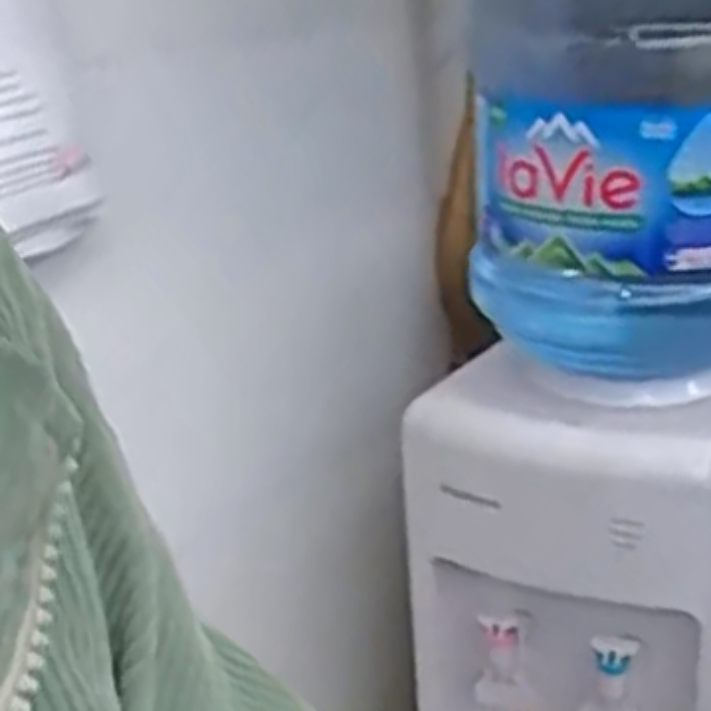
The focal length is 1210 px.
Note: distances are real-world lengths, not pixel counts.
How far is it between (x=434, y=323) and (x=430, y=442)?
1.466 feet

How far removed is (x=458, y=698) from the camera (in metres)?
1.080

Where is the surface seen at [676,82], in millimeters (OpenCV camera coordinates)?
(293, -249, 1115)

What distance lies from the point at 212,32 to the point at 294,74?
0.124 m

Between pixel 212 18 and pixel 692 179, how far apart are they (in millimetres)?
841

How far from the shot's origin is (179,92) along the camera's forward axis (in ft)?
5.227

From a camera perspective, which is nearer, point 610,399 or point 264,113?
point 610,399

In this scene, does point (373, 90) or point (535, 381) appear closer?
point (535, 381)

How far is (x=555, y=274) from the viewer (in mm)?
945

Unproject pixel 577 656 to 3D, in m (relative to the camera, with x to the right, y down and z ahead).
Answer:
(0.177, 0.240, 0.942)

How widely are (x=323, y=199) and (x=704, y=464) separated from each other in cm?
75.8

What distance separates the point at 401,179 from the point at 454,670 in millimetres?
620

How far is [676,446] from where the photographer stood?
899 mm

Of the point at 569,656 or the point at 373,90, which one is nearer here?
the point at 569,656

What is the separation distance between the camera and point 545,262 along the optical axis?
3.083 feet

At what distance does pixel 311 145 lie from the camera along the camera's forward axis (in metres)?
1.524

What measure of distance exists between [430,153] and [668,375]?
0.561 m

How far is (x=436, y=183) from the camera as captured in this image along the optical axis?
1425 mm

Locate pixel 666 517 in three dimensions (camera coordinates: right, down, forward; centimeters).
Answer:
(22.8, 11.8, 86.9)

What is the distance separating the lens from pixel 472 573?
992 mm

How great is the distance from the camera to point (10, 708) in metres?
0.185
